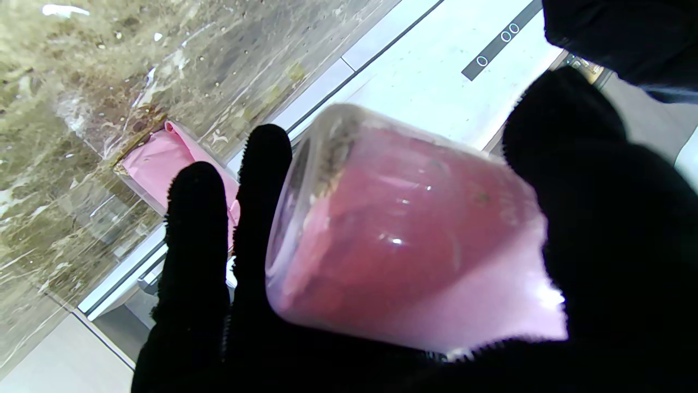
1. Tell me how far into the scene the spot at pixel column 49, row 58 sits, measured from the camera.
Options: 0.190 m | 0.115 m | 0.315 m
0.115 m
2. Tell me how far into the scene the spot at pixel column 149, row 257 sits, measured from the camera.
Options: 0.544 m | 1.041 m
0.544 m
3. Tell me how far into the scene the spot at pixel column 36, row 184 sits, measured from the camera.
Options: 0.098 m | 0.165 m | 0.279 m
0.165 m
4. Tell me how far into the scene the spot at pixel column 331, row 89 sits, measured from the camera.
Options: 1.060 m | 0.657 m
0.657 m
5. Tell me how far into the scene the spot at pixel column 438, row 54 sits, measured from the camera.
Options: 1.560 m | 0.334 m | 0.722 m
0.722 m
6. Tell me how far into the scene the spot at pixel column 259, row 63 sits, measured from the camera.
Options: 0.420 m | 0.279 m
0.279 m
